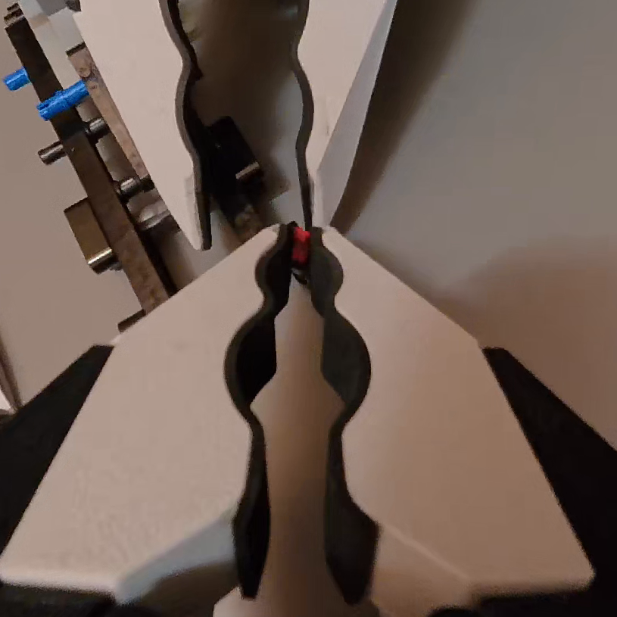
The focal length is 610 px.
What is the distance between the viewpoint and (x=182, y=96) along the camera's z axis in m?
0.14

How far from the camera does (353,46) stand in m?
0.14

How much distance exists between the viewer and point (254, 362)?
103 millimetres

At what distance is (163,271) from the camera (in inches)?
7.16

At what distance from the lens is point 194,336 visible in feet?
0.33

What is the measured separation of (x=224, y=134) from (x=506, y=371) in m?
0.12

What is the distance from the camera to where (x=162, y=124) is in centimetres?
14.6

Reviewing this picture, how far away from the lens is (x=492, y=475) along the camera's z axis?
0.08 metres

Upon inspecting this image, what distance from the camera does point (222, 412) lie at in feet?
0.28

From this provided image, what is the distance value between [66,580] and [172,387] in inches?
1.22

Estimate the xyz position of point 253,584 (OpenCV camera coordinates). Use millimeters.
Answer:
(-13, 62, 138)

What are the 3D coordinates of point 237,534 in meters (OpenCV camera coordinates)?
(-0.008, 0.026, 0.070)

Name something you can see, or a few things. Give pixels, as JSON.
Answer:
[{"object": "small red pin", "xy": [300, 242]}]
